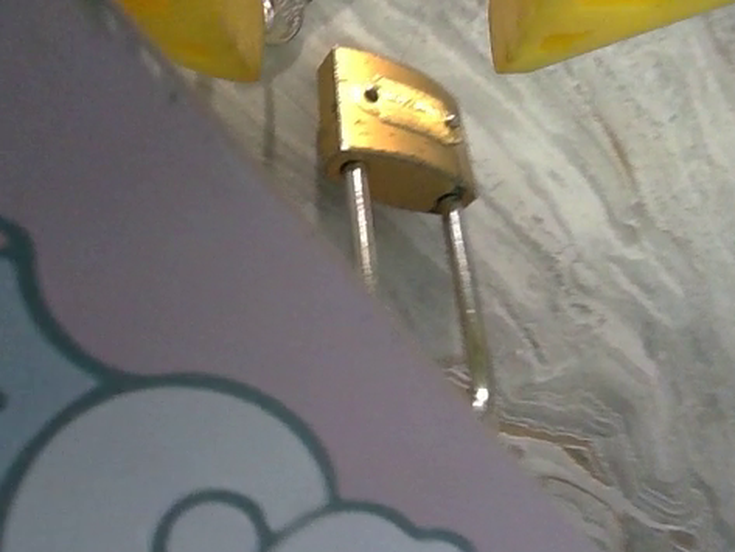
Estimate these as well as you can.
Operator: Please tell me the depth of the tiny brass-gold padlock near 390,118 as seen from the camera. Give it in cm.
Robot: 10.7
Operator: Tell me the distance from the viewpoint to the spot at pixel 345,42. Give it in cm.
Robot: 12.4
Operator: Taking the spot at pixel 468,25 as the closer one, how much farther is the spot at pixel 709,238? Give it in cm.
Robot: 4.2
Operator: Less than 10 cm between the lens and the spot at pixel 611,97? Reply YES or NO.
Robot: NO
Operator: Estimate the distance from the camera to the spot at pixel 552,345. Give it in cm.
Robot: 15.1
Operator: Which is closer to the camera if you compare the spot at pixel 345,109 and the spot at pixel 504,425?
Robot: spot at pixel 345,109
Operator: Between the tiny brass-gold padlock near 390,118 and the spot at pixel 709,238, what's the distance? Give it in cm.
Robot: 12.4
